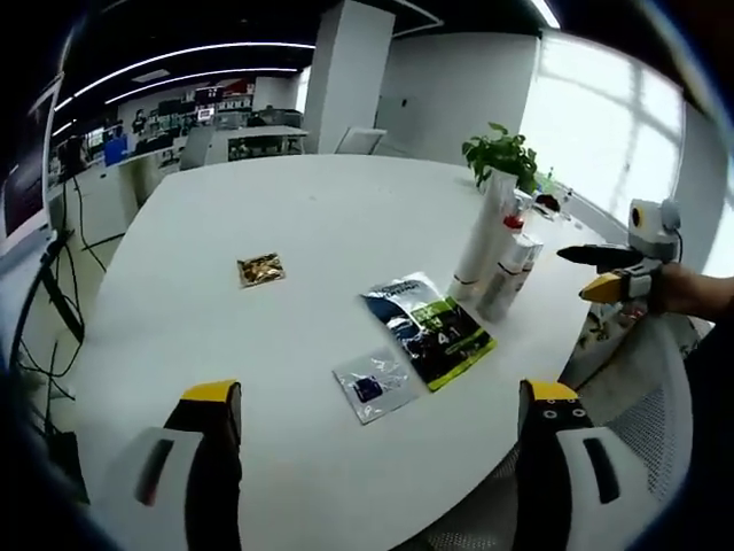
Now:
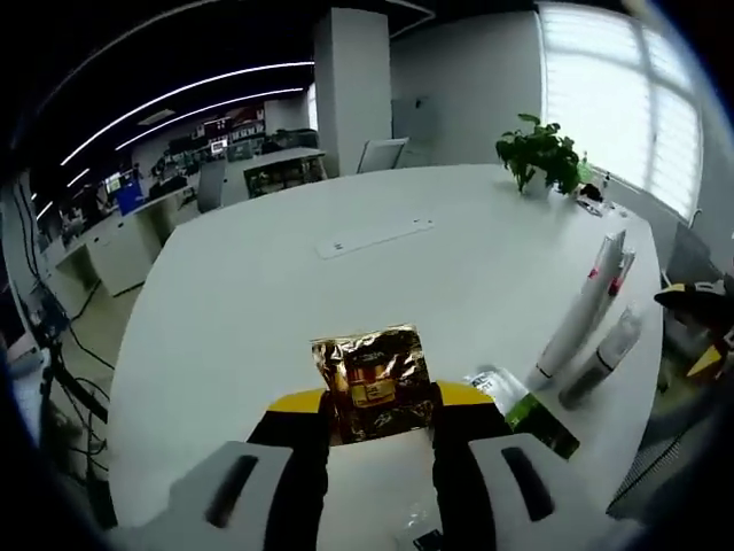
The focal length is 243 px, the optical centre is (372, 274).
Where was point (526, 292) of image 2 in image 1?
[458, 246]
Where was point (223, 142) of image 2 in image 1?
[210, 111]
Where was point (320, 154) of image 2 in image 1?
[302, 134]
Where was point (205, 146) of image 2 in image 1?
[192, 112]
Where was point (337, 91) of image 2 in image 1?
[330, 78]
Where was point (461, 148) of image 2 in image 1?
[437, 150]
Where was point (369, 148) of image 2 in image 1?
[350, 134]
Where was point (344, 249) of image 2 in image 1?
[318, 202]
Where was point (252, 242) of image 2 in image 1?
[242, 190]
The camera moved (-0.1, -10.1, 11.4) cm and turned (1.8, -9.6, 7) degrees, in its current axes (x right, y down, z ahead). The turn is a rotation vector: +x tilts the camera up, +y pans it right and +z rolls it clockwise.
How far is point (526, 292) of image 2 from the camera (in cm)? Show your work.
Match in image 1: (458, 246)
Lens distortion: too large to triangulate
Depth by eye ≈ 34.0 cm
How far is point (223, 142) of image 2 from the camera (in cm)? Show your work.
Match in image 1: (210, 111)
Lens distortion: too large to triangulate
Depth by eye ≈ 377.2 cm
